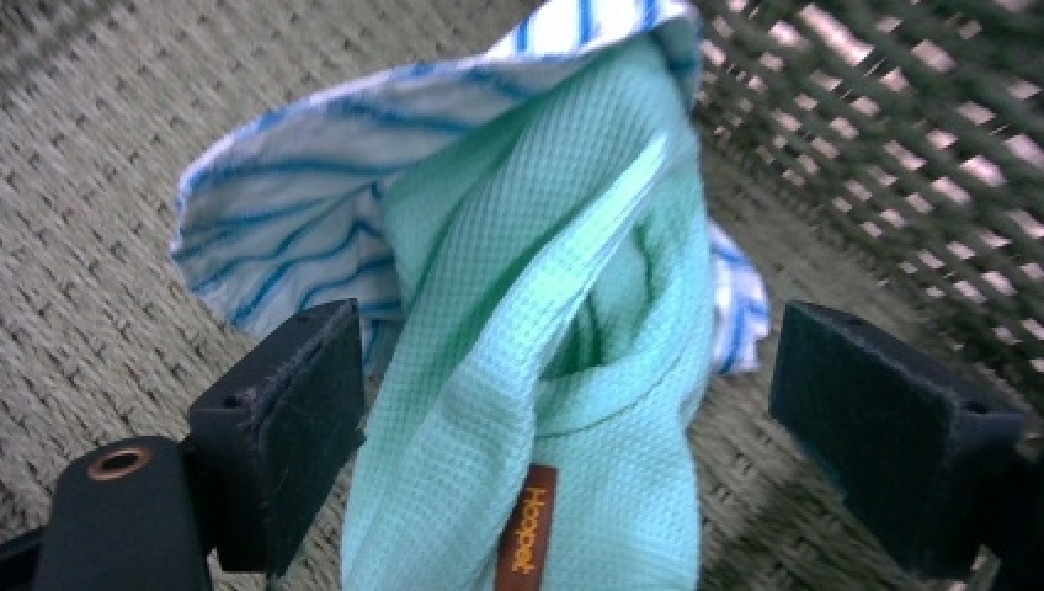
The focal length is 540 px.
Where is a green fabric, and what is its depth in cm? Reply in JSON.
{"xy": [545, 220], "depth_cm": 13.0}
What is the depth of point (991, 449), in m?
0.062
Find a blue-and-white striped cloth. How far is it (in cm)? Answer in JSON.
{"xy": [281, 264], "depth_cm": 13.4}
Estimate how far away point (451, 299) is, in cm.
13.7
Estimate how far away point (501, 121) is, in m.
0.126
